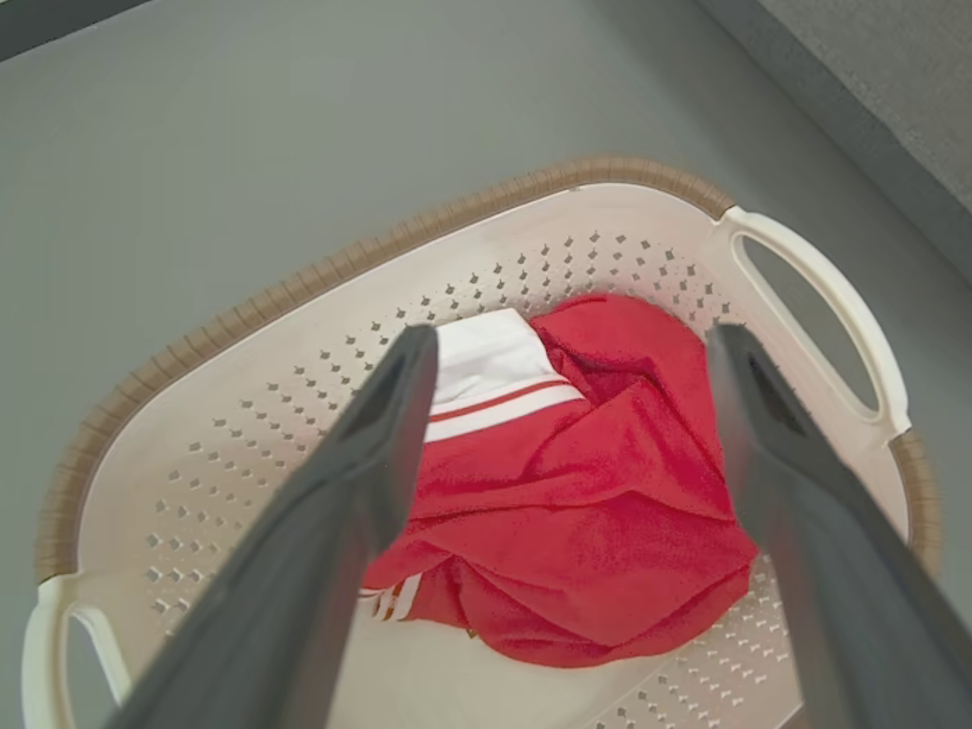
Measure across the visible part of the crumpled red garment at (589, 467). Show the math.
Actual size ≈ 19.3 cm
Opposite edges: (532, 662), (639, 299)
Apparent size = √((639 − 532)² + (662 − 299)²) = 378 px
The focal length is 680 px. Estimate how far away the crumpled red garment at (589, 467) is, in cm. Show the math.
Distance from the camera = focal length × actual size ÷ apparent size = 680 × 19.3 ÷ 378 = 34.7 cm
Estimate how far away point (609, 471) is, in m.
0.331
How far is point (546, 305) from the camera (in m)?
0.367
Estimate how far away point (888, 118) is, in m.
0.361
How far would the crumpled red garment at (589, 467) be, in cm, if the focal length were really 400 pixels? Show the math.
Distance from the camera = focal length × actual size ÷ apparent size = 400 × 19.3 ÷ 378 = 20.4 cm
